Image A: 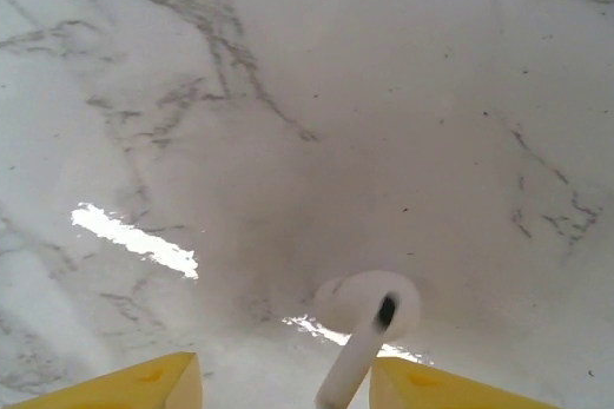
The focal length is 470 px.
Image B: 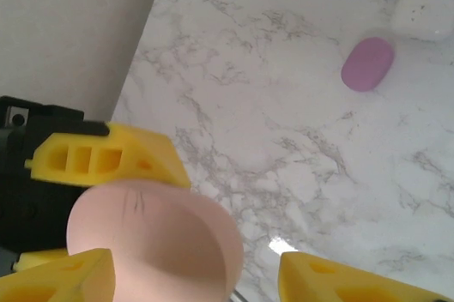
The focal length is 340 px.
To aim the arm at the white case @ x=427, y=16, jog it 229 mm right and 33 mm up.
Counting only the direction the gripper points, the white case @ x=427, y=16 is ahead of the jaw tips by 286 mm.
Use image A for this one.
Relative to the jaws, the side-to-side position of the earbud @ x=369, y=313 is 20 mm right.
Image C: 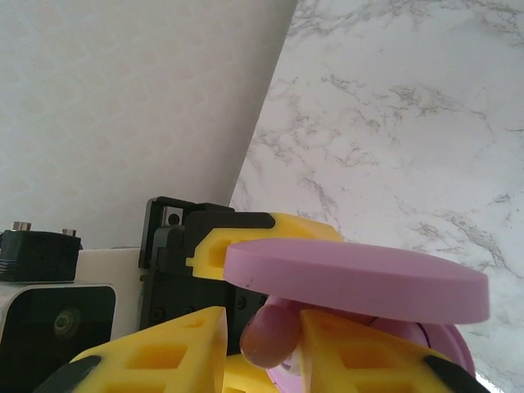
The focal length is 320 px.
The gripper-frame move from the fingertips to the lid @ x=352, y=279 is 17 mm right, 33 mm up and 21 mm back.
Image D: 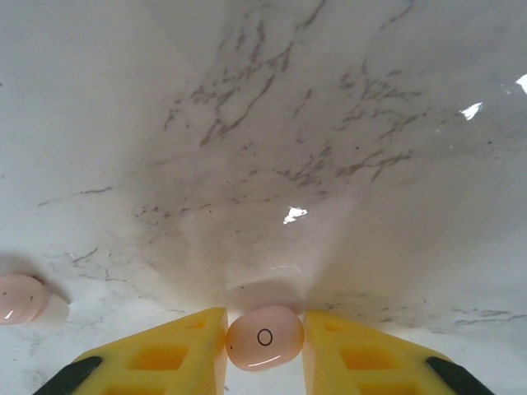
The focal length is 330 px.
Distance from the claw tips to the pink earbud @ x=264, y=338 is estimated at 7 mm.
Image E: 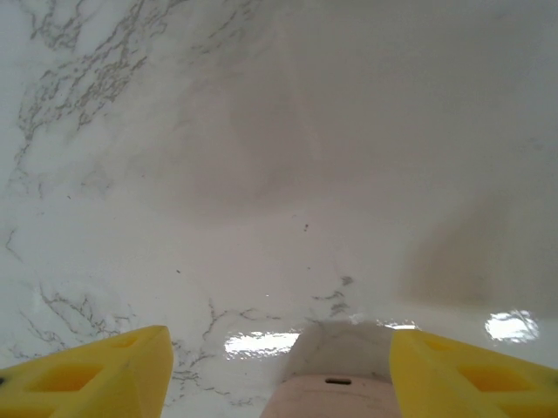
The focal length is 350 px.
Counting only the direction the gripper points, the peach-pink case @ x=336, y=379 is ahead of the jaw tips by 12 mm.
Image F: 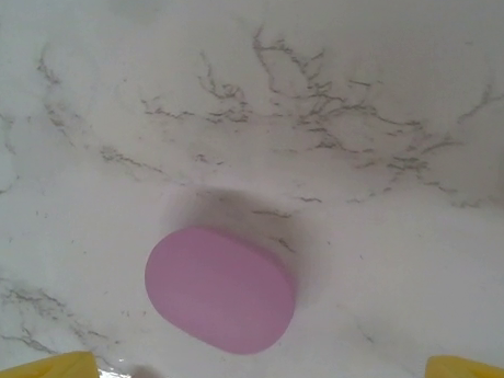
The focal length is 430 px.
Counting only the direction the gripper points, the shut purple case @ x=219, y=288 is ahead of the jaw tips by 63 mm.
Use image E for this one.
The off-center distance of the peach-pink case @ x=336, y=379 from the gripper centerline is 19 mm right.
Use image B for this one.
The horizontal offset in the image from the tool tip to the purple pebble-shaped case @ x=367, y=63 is 183 mm right.
